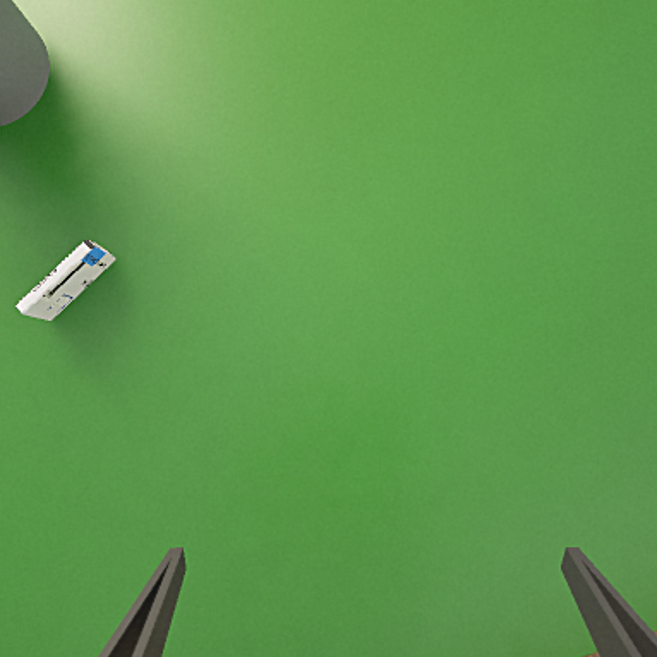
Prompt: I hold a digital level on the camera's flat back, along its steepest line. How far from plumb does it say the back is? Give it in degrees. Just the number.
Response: 84

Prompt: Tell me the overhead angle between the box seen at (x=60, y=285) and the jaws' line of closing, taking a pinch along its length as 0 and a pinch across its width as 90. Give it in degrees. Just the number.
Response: 46

